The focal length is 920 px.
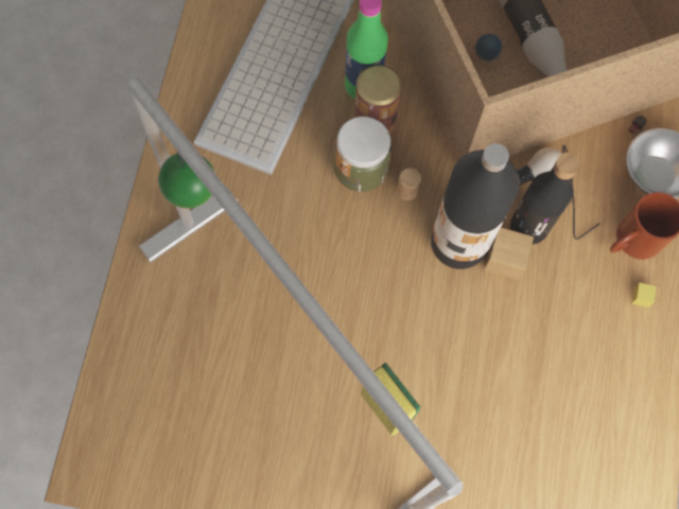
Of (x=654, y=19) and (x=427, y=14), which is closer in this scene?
(x=427, y=14)

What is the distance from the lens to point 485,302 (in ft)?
4.45

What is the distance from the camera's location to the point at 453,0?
1.52 metres

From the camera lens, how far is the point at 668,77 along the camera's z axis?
1.38 meters

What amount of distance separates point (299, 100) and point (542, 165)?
0.39 metres

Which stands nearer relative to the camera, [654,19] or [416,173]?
[416,173]

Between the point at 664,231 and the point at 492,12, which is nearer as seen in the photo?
the point at 664,231

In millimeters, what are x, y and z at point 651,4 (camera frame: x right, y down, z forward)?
(502, -402, 1469)

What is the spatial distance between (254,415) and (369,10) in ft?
1.92

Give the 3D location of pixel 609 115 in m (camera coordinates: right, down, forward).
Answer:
(0.422, -0.218, 1.430)

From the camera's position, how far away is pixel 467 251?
1.30 m

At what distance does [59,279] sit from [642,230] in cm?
139.5

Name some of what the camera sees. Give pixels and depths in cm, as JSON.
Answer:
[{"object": "bottle", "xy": [474, 206], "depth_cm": 114.9}, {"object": "can", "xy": [379, 94], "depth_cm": 132.7}, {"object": "bowl", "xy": [664, 162], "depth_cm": 143.1}, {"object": "keyboard", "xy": [272, 81], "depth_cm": 145.0}]

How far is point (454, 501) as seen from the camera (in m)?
1.26

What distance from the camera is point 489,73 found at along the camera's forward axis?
147.7cm

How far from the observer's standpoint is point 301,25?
1483 millimetres

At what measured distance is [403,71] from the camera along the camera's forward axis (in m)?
1.48

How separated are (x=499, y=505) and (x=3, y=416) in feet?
4.13
